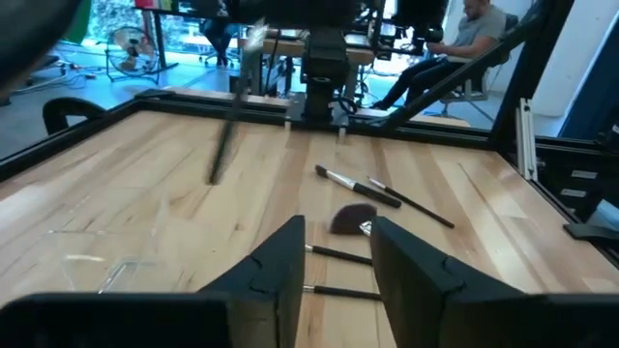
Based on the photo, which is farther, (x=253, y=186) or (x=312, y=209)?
(x=253, y=186)

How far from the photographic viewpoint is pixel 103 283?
0.898ft

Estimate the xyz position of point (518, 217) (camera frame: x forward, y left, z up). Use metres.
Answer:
(0.422, -0.282, -0.054)

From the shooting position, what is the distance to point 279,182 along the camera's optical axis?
1.474 feet

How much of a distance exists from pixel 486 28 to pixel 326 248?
2.762 m

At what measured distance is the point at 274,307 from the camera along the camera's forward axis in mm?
57

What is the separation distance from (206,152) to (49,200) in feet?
0.696

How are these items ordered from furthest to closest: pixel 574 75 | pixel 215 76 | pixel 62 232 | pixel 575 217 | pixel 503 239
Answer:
pixel 215 76
pixel 574 75
pixel 575 217
pixel 503 239
pixel 62 232

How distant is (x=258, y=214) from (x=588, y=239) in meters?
0.410

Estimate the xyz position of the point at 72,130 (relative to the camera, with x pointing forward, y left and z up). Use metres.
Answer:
(0.503, 0.389, 0.077)

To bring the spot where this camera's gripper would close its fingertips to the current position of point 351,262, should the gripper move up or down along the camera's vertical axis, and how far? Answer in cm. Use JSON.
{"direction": "down", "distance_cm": 6.9}

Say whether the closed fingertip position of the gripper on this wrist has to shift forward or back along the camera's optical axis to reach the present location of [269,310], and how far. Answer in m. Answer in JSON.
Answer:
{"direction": "back", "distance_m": 0.056}

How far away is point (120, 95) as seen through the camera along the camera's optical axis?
10.718 ft

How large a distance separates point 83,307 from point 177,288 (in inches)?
10.71

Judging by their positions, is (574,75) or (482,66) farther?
(574,75)

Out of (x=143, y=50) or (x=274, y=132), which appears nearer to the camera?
(x=274, y=132)

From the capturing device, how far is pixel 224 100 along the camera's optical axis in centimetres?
70.4

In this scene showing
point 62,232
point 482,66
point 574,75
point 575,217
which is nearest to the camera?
point 62,232

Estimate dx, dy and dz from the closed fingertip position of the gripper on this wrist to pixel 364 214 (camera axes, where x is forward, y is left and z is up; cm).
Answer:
(26.6, -5.3, -2.5)

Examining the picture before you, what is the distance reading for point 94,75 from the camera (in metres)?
3.774

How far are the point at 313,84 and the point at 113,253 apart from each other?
1.432ft

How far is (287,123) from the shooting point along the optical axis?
628 millimetres

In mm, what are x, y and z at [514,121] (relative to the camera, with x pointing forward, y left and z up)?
(577, -376, 104)

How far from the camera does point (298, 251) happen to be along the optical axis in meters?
0.082

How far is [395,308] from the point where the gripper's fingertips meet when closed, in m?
0.033

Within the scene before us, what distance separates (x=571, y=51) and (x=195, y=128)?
11.637 ft

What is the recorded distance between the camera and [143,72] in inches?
151.41
